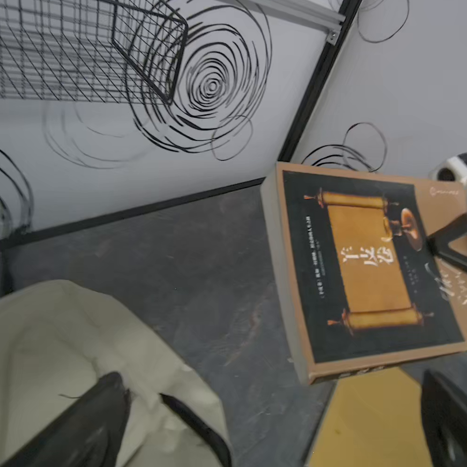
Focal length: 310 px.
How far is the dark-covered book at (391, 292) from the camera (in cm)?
23.7
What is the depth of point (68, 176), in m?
0.536
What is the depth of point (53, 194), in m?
0.533
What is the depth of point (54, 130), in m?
0.480
